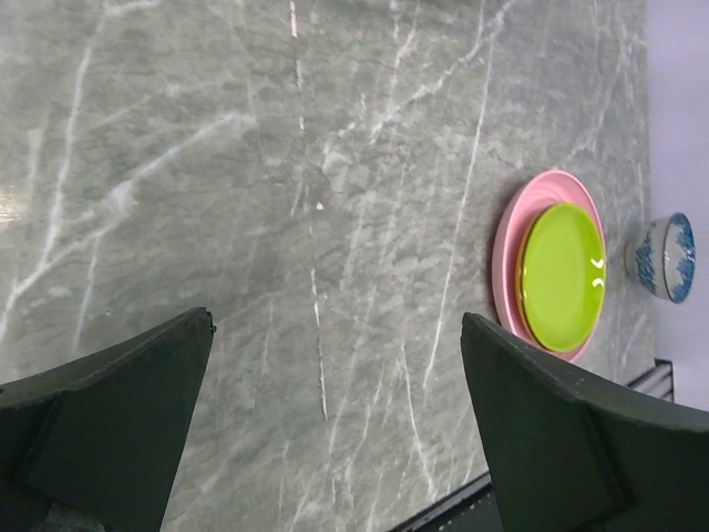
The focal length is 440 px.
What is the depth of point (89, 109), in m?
0.215
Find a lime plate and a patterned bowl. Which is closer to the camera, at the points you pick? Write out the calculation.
Lime plate: pixel (562, 265), depth ≈ 45.5 cm
Patterned bowl: pixel (660, 257), depth ≈ 53.0 cm
Compare the depths: 45.5 < 53.0
Answer: lime plate
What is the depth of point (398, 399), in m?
0.343
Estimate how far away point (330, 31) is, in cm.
30.0
